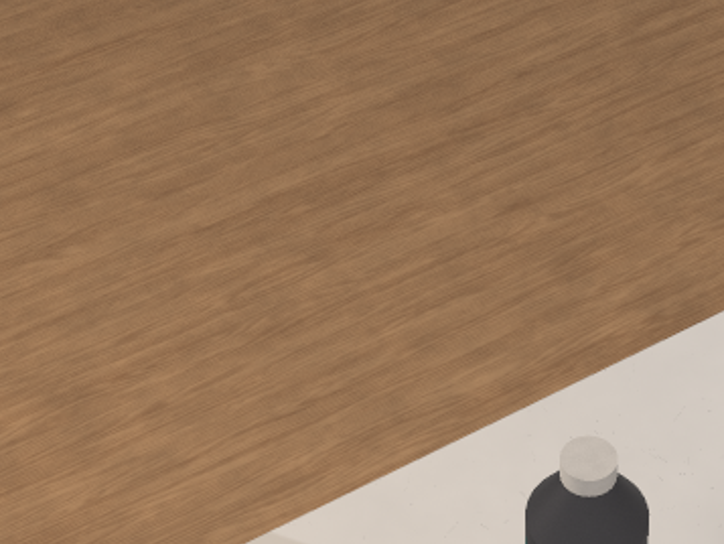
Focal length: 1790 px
which one closer to camera, the spot at column 548, row 364 or the spot at column 3, row 149?
the spot at column 548, row 364

The spot at column 585, row 469 — depth? Give it in meters.
around 0.92 m

Quick check: how far is the spot at column 540, row 141 from the spot at column 548, row 364? Give it in meters.
around 0.40 m

